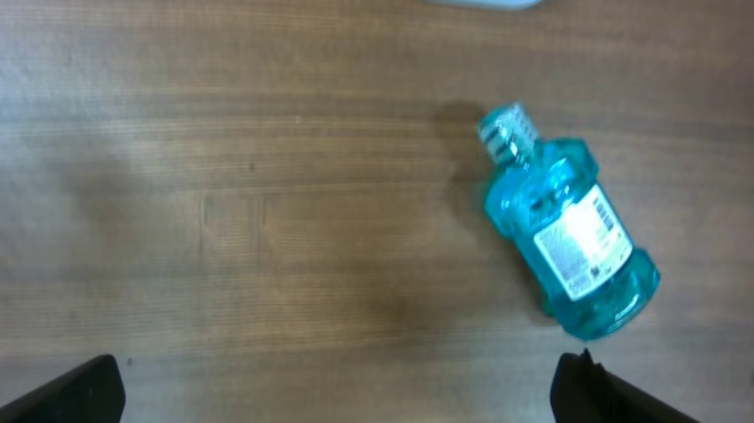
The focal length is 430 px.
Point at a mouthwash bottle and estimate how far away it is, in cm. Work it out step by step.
Position in the image: (548, 206)
Opposite edges: (497, 110), (621, 327)
Span in pixels = sqrt((621 - 497)**2 + (327 - 110)**2) = 250 px
Physical span ~ 17.0 cm
Distance from the camera = focal length * physical span / span in pixels = 430 * 17.0 / 250 = 29.2 cm
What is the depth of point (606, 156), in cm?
31.7
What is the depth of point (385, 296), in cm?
29.5
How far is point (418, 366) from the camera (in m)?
0.305
